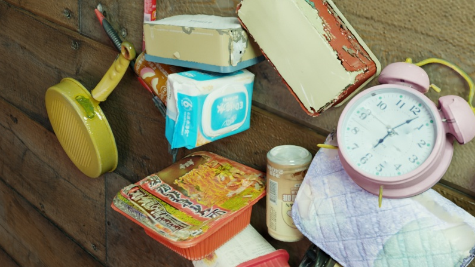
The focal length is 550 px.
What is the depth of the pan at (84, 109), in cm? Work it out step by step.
Edge pixels: (123, 41), (101, 175)
Actual size ≈ 24.0 cm
Size in the image = sqrt((123 - 101)^2 + (175 - 41)^2) = 136 px
Distance from the camera = focal length * actual size / size in the image = 550 * 24.0 / 136 = 97.1 cm
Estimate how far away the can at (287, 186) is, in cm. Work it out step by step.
Edge pixels: (289, 145), (289, 242)
Actual size ≈ 12.8 cm
Size in the image = 242 - 145 = 97 px
Distance from the camera = focal length * actual size / size in the image = 550 * 12.8 / 97 = 72.6 cm
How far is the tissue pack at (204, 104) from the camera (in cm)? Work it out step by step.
Edge pixels: (165, 110), (251, 110)
Actual size ≈ 11.3 cm
Size in the image = 251 - 165 = 86 px
Distance from the camera = focal length * actual size / size in the image = 550 * 11.3 / 86 = 72.3 cm
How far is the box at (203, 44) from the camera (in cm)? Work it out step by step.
Edge pixels: (143, 41), (261, 52)
Actual size ≈ 16.1 cm
Size in the image = sqrt((261 - 143)^2 + (52 - 41)^2) = 119 px
Distance from the camera = focal length * actual size / size in the image = 550 * 16.1 / 119 = 74.4 cm
